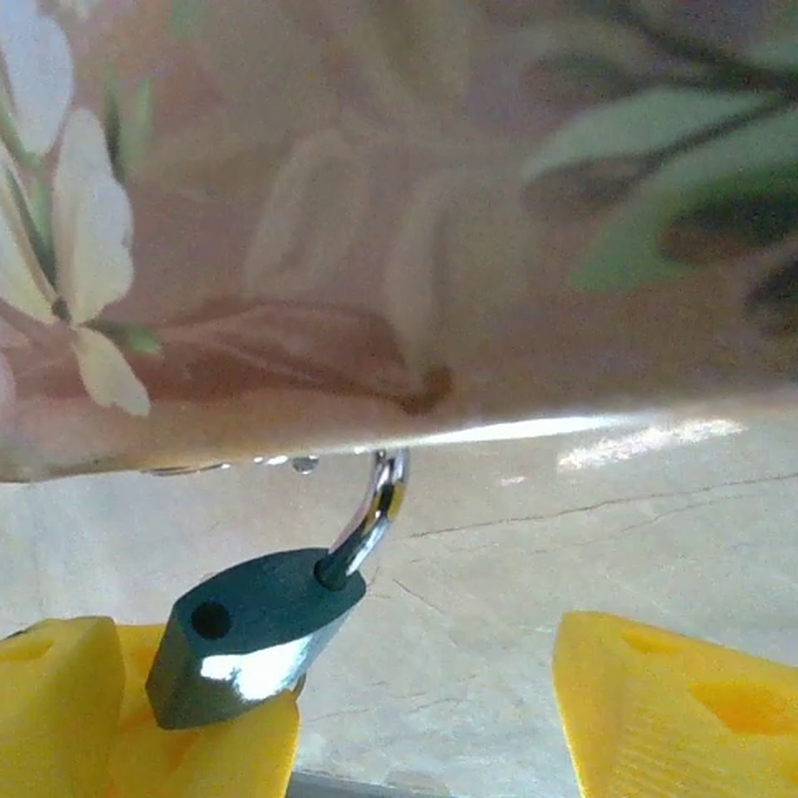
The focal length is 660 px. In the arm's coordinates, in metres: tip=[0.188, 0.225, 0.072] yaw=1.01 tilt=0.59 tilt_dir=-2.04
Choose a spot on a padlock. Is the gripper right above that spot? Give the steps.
Padlock: at (253, 629)
Spot straight below the gripper: (500, 441)
Gap right in the image ≈ -0.003 m
Gap up in the image ≈ 0.015 m, ignoring height (the point only appears below the landing spot because of the viewpoint)
Image right, in the arm's axes = (cos(yaw), sin(yaw)) = (cos(1.01), sin(1.01)) = (0.532, 0.847)
Image up, in the arm's axes = (-sin(yaw), cos(yaw)) = (-0.847, 0.532)
Move = gap right · image right + gap up · image up = -0.003 · (0.532, 0.847) + 0.015 · (-0.847, 0.532) = (-0.014, 0.005) m
Goal = tip + move = (0.188, 0.225) + (-0.014, 0.005) = (0.174, 0.230) m
Distance to move = √((-0.014)² + 0.005²) = 0.015 m
Lined up (within 0.02 m)? 0.015 < 0.02, so yes
